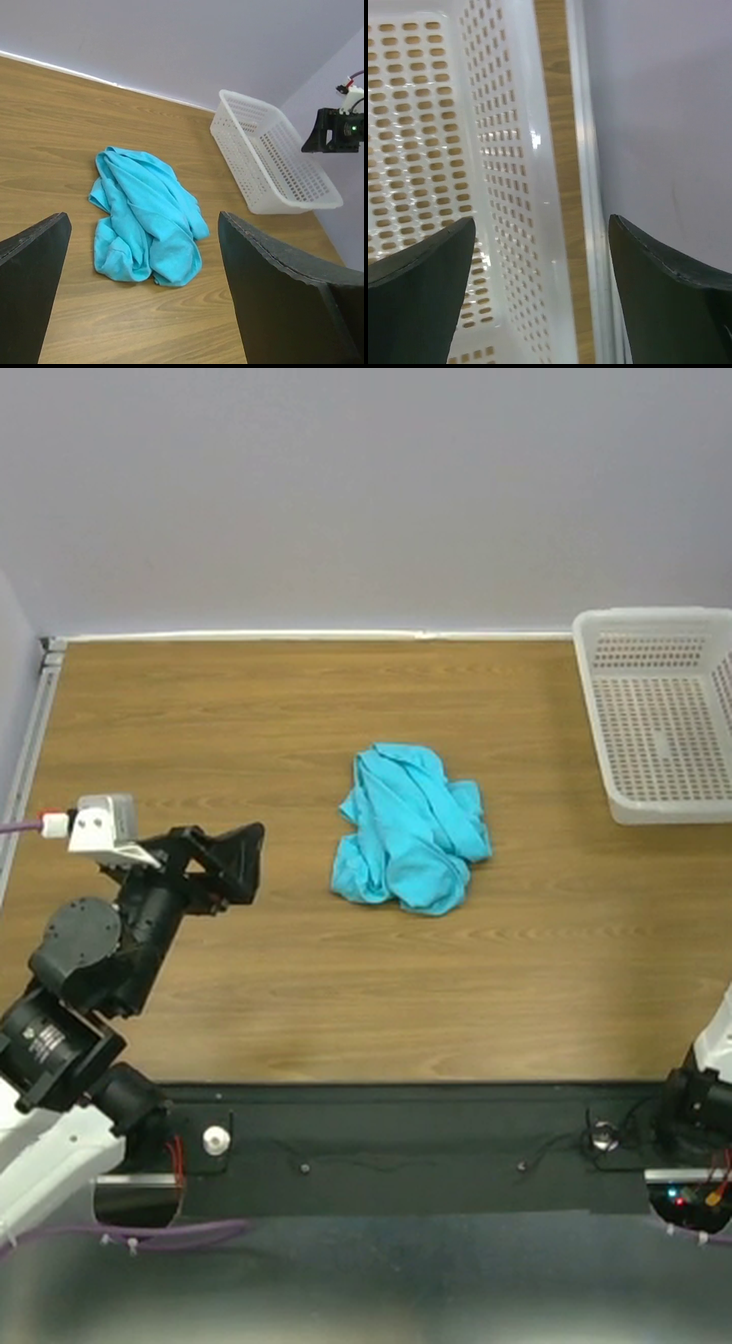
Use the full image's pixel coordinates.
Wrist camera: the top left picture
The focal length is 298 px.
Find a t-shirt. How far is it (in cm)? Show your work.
Pixel: (138, 197)
Opposite edges: (107, 213), (205, 223)
Size in pixels = sqrt((205 - 107)^2 + (223 - 213)^2) = 99 px
Physical size ≈ 16.8 cm
Distance from the camera = focal length * physical size / size in pixels = 298 * 16.8 / 99 = 50.6 cm
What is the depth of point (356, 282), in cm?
6.1
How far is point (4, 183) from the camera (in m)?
0.429
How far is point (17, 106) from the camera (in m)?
0.529
